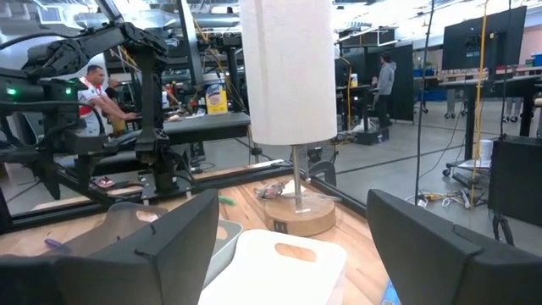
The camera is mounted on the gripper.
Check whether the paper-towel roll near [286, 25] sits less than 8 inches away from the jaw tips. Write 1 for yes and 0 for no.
0
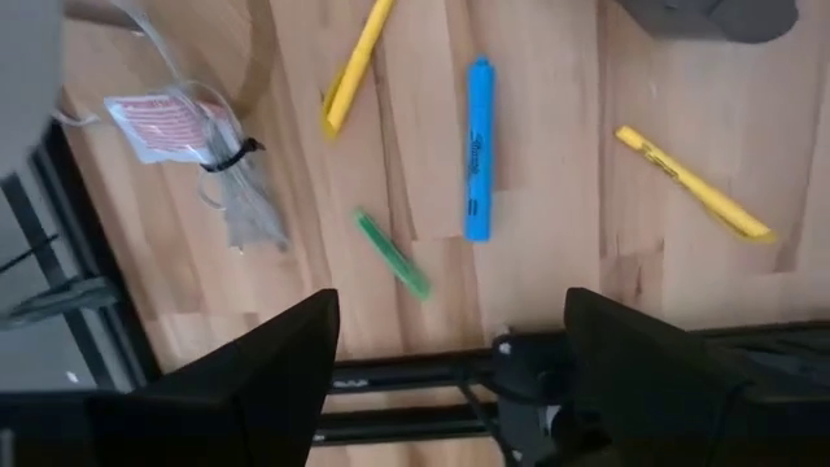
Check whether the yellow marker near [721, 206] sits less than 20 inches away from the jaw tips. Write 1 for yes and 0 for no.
1
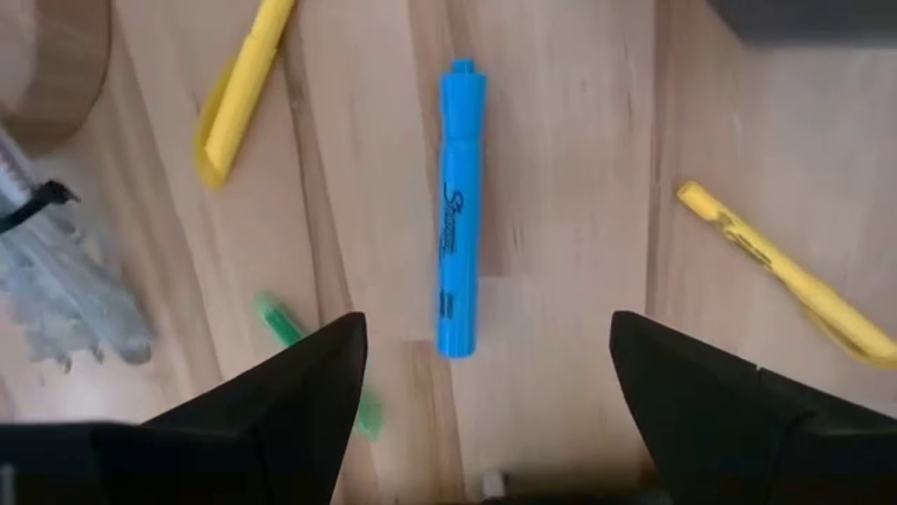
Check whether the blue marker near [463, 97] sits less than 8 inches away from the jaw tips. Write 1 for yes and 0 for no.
1
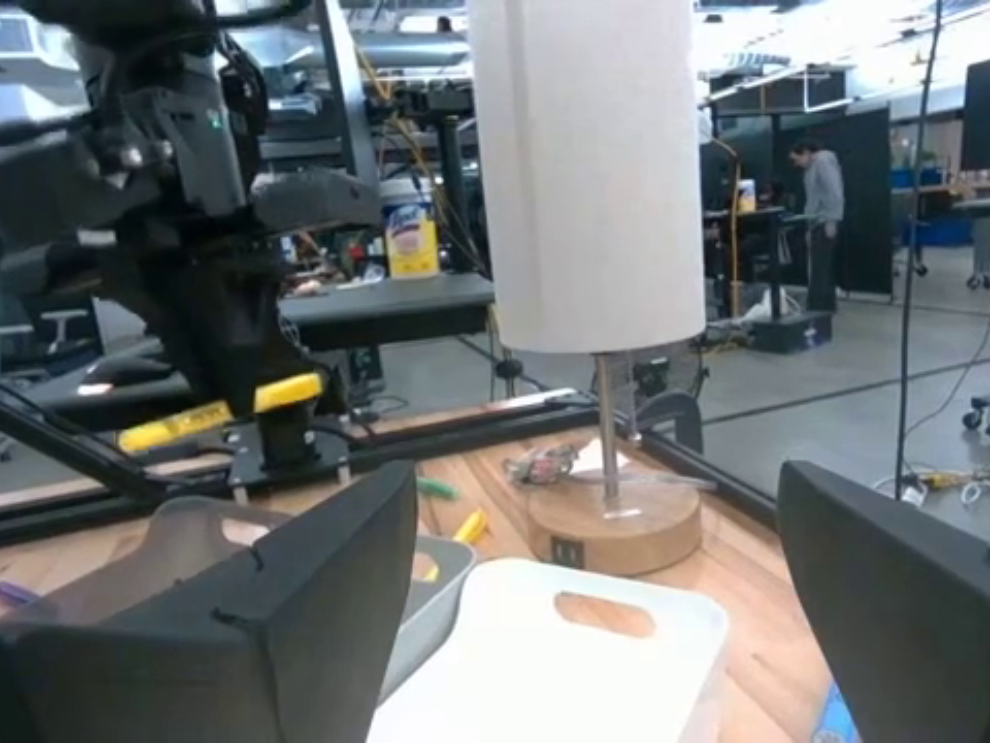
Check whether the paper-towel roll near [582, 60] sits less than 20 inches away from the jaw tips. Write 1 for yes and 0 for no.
1
